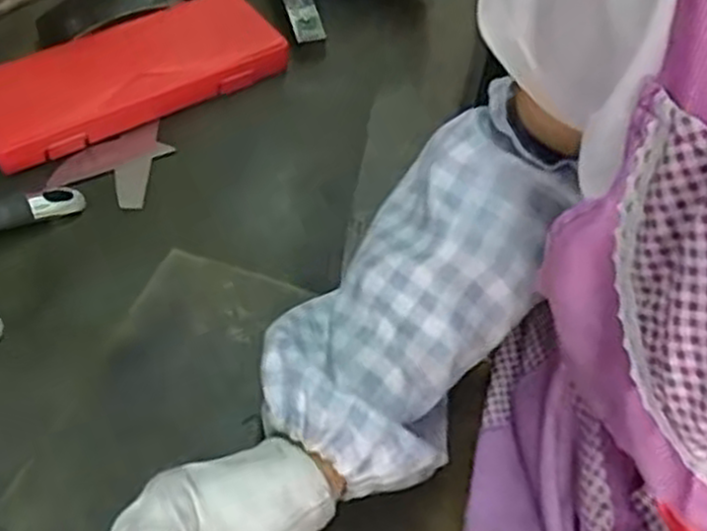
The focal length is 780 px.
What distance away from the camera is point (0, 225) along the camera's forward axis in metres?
0.50

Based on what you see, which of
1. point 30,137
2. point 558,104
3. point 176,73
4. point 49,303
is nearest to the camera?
point 558,104

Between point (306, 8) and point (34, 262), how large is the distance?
1.095ft

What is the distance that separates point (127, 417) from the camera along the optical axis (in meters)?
0.44

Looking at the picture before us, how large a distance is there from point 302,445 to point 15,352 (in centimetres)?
20.4

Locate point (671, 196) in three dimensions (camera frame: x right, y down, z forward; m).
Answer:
(0.097, -0.022, 0.271)

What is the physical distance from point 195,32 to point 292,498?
1.364ft

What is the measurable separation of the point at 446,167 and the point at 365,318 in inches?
3.60

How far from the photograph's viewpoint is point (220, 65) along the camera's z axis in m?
0.62

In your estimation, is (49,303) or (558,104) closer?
(558,104)

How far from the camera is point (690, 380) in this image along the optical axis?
0.866 ft

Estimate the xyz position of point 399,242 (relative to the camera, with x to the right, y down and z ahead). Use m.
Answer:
(0.023, -0.013, 0.437)

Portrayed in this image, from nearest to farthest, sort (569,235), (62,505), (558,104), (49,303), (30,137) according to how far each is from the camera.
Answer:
(569,235)
(558,104)
(62,505)
(49,303)
(30,137)

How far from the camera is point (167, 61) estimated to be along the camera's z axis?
60.9cm

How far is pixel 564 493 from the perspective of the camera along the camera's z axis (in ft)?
1.38

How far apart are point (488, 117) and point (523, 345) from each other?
134mm

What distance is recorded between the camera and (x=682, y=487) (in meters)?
0.30

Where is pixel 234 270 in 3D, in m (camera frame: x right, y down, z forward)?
(-0.080, 0.004, 0.518)

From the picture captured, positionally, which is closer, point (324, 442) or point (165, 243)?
point (324, 442)

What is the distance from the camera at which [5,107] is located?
547mm

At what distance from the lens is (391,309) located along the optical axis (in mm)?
418

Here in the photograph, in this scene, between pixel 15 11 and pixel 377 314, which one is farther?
pixel 15 11

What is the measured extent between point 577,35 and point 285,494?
23.0 centimetres
